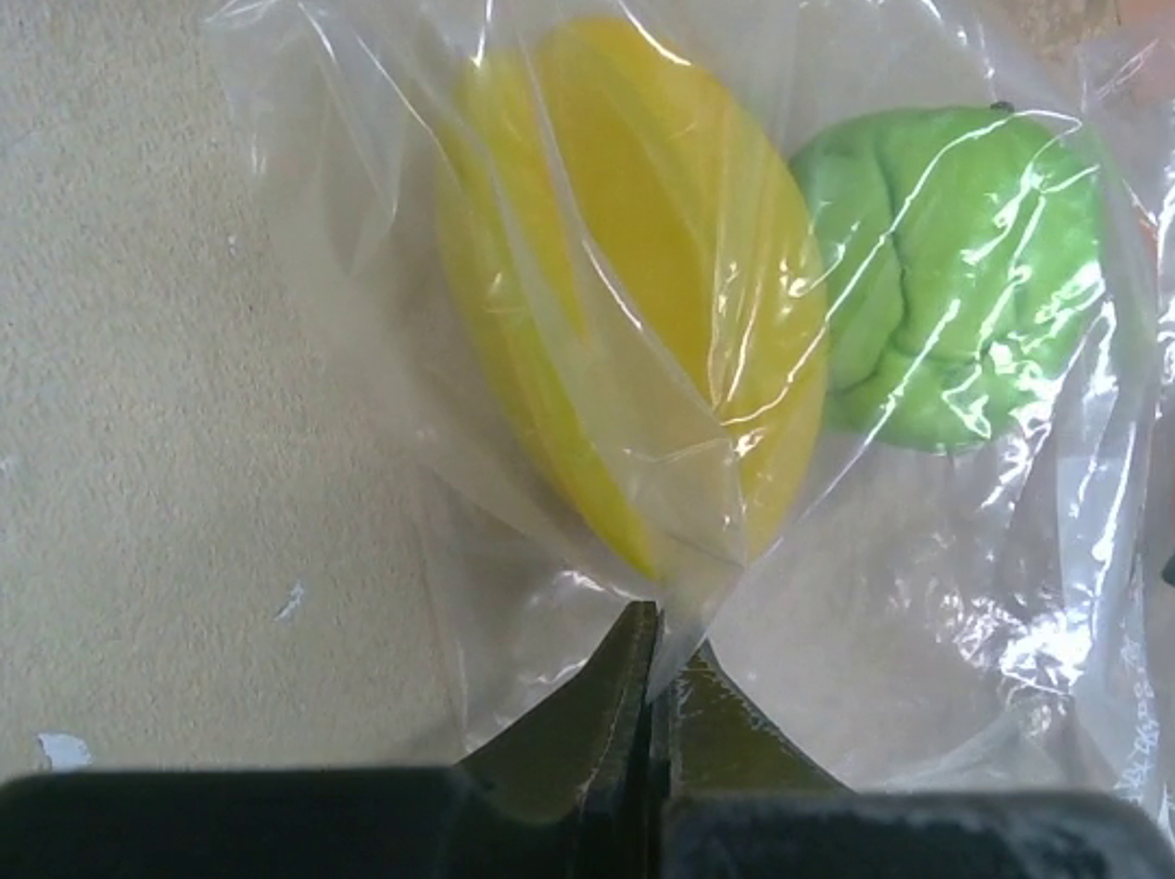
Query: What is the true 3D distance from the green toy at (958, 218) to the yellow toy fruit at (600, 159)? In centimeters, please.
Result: 7.1
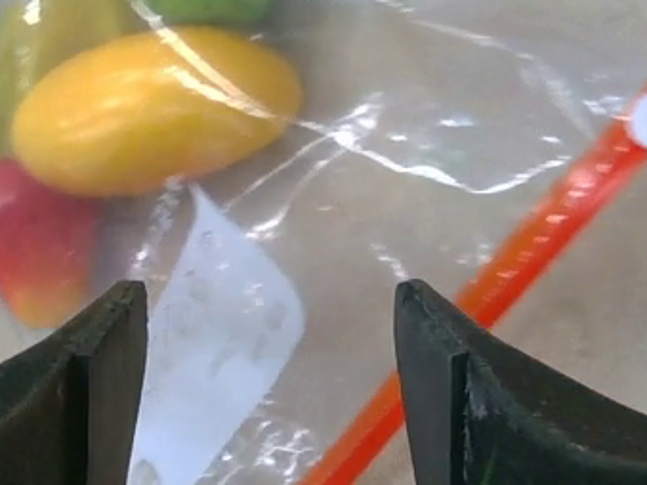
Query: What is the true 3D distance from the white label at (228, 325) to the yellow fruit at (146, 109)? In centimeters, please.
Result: 8.1
